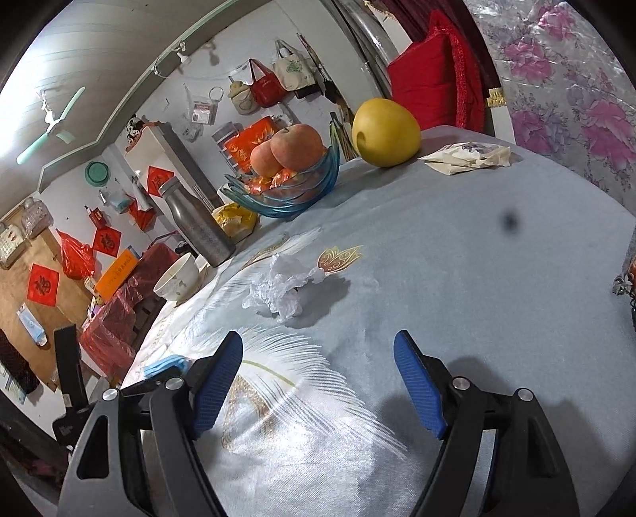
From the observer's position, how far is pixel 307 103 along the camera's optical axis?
1865 millimetres

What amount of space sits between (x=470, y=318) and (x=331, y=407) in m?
0.108

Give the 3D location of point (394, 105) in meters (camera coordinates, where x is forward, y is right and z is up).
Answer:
(0.341, 0.130, 0.289)

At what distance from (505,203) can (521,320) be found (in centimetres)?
14.0

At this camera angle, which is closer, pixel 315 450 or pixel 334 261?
pixel 315 450

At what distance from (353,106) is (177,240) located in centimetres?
242.6

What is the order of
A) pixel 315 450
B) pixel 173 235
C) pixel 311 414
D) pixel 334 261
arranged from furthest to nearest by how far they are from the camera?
pixel 173 235 > pixel 334 261 > pixel 311 414 > pixel 315 450

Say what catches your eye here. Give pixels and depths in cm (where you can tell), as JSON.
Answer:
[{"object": "pale-green ceiling fan", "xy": [52, 122]}, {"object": "round table", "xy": [497, 286], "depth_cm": 13.9}]

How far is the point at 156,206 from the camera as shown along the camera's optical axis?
7.712 feet

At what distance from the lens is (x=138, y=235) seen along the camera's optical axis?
2.352 m

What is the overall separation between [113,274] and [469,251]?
1812mm

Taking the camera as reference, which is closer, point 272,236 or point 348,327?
point 348,327

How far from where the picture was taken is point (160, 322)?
436 mm

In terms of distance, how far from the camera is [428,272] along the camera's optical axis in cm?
18.7

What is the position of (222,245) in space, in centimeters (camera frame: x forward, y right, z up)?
(48.2, -20.4, 5.3)

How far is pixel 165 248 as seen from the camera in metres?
1.681

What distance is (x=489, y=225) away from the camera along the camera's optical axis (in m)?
0.183

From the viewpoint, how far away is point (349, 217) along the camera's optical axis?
1.093ft
